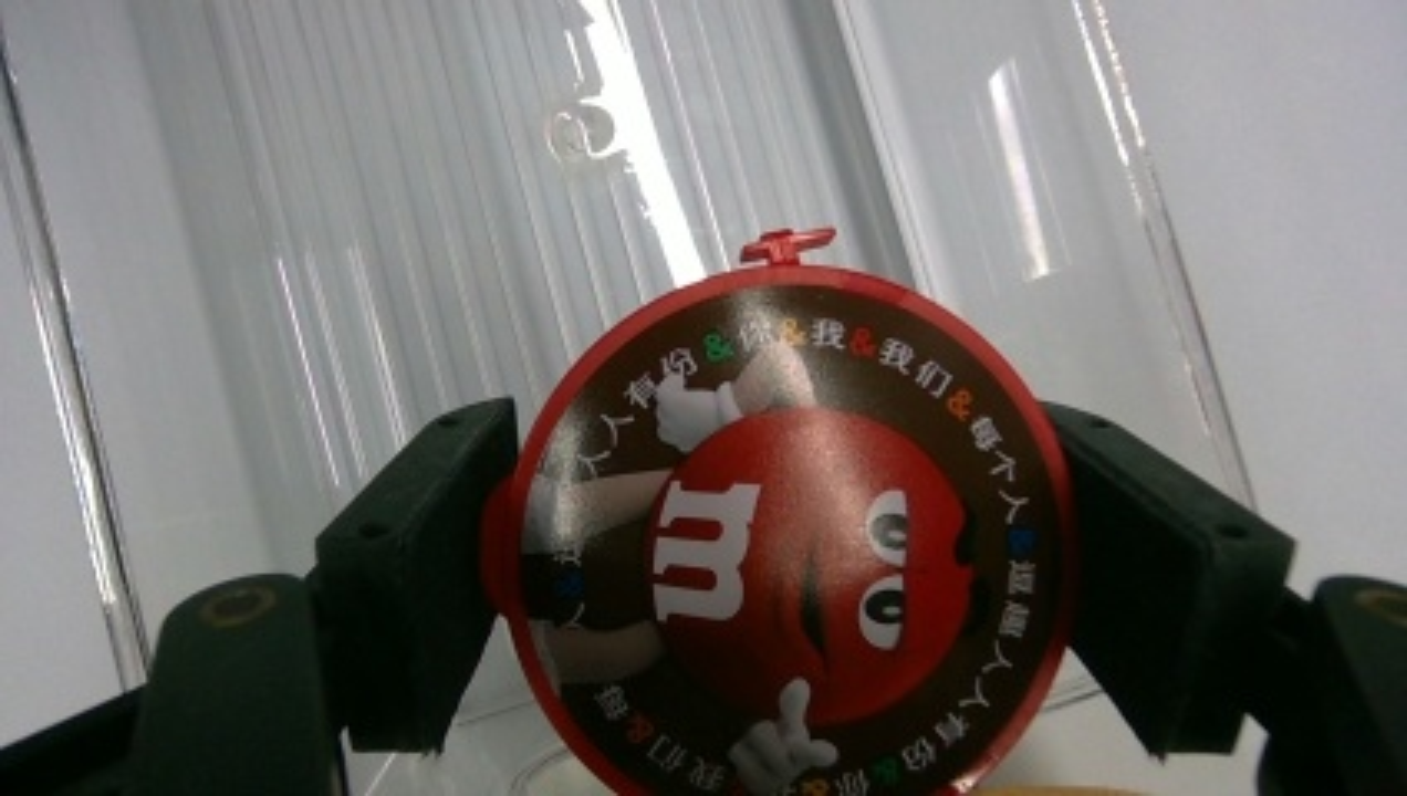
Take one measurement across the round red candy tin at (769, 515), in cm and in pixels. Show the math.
Physical span: about 5.6 cm
Edges: (502, 515), (1070, 515)
Span in the image = 1070 - 502 = 568 px
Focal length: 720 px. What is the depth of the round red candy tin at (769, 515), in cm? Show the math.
Depth = focal length * physical span / span in the image = 720 * 5.6 / 568 = 7.1 cm
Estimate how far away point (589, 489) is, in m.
0.068
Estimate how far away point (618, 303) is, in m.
0.174
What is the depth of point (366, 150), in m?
0.170
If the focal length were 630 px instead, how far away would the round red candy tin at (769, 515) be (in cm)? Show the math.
Depth = focal length * physical span / span in the image = 630 * 5.6 / 568 = 6.2 cm
